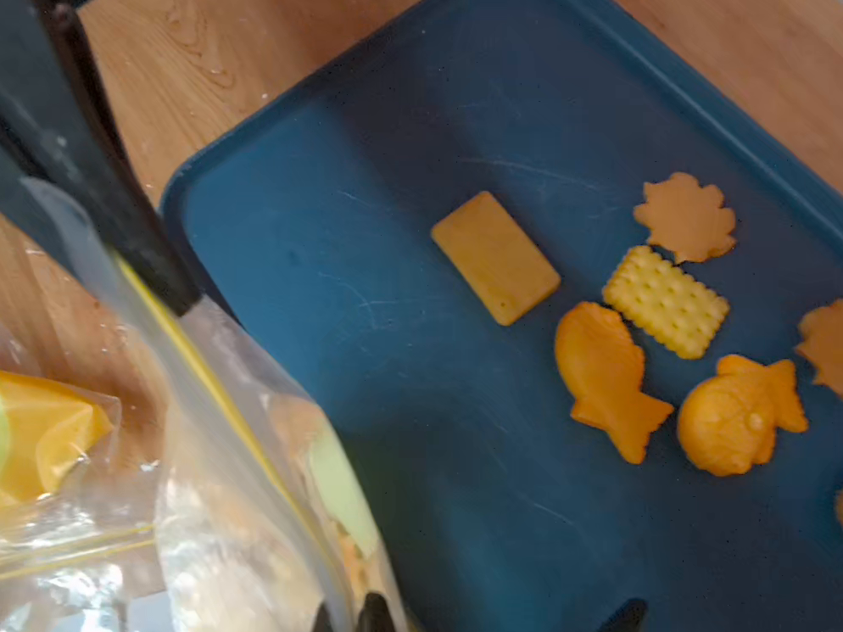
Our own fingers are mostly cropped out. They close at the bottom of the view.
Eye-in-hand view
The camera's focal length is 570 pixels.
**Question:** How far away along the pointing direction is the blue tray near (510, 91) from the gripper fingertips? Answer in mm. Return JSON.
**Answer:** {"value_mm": 261}

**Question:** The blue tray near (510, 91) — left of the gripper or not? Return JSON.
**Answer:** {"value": false}

